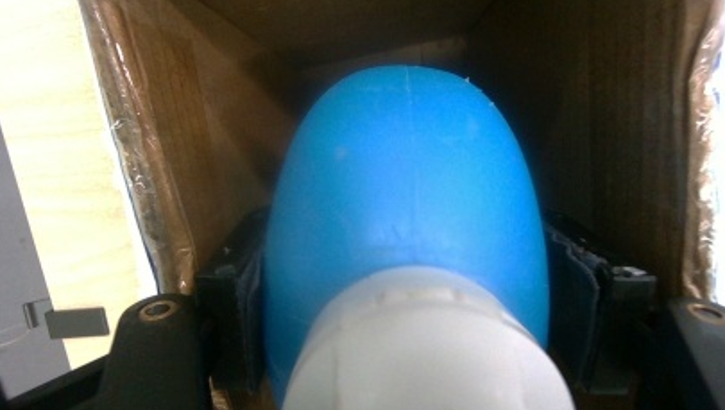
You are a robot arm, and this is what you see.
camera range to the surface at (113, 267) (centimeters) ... 27.2
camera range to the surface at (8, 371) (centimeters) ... 30.5
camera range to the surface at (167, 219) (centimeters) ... 7.6
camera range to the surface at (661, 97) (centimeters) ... 6.9
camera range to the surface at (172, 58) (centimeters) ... 8.1
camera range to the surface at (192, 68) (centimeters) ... 8.9
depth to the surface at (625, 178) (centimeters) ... 7.0
